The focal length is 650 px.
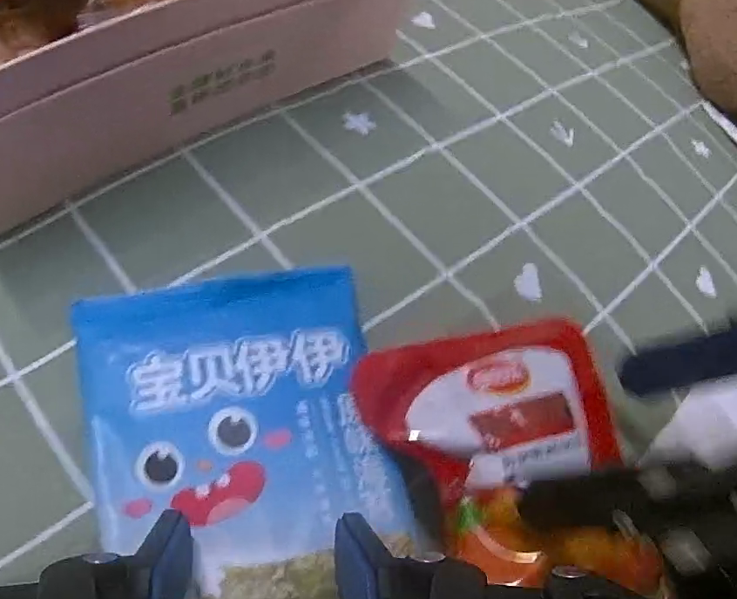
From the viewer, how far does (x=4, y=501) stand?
0.516 ft

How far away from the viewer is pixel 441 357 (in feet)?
0.63

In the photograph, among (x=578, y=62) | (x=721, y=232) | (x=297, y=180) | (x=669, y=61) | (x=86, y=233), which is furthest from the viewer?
(x=669, y=61)

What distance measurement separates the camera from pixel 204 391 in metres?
0.18

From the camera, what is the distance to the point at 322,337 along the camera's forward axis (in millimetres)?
192

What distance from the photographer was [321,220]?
24.0 centimetres

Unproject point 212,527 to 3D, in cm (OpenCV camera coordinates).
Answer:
(-3.9, 5.8, 15.6)

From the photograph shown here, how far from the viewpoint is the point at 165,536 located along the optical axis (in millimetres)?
111

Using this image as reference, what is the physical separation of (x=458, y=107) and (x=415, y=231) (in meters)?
0.09

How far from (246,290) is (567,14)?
1.053ft

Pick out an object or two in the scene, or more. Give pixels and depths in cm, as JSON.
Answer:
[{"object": "blue seaweed snack packet", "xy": [232, 425], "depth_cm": 17.2}, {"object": "pink box", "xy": [170, 85], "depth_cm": 21.4}, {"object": "red pouch", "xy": [503, 407], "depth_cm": 18.4}]

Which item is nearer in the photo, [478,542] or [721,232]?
[478,542]

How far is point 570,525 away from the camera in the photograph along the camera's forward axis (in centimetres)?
14.6

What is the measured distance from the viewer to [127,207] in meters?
0.22

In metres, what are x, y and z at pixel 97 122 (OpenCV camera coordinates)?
(-0.089, -0.062, 0.201)

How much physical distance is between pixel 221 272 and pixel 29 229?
7.2 centimetres

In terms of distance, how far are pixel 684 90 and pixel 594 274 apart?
212 mm

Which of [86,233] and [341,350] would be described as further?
[86,233]
